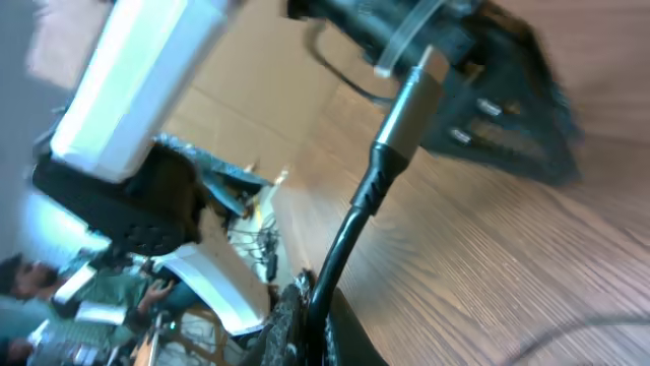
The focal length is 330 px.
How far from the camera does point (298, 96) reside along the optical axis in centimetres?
93.5

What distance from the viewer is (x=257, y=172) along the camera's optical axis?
39.55 inches

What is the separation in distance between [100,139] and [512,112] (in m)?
0.271

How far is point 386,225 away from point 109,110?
42.8cm

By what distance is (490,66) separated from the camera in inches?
6.25

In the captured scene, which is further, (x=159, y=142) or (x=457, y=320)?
(x=457, y=320)

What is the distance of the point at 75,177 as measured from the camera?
0.251 m

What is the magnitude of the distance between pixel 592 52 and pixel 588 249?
0.767 feet

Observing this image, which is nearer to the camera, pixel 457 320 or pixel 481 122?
pixel 481 122

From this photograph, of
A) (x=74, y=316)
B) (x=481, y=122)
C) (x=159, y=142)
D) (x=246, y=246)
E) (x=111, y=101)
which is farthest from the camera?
(x=246, y=246)

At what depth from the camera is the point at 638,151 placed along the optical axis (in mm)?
304

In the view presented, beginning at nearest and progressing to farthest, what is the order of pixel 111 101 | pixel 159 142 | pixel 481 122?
pixel 481 122 → pixel 111 101 → pixel 159 142

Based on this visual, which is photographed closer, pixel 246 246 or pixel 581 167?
pixel 581 167

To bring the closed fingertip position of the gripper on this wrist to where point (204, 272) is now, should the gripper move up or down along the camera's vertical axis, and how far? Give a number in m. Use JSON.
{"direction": "down", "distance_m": 0.066}

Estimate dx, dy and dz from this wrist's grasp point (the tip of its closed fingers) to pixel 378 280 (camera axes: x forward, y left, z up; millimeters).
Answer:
(419, -88, -119)

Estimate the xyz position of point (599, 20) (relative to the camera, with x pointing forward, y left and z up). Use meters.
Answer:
(0.386, -0.328, 0.189)

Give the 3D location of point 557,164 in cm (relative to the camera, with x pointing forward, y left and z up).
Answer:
(17.4, -12.5, 0.9)

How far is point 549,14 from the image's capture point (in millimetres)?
446

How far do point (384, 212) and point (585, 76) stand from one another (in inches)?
12.78

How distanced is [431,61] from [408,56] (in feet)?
0.359

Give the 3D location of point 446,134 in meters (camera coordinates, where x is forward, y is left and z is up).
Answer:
(0.180, -0.068, 0.026)

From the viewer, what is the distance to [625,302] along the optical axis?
271 millimetres

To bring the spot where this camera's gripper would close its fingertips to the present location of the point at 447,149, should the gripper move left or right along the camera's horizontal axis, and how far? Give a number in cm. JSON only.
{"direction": "right", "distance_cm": 7.1}

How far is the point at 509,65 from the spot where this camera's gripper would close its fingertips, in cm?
13.5

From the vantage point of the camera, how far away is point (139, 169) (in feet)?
0.947

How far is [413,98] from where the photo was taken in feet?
0.283

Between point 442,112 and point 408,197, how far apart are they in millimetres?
370
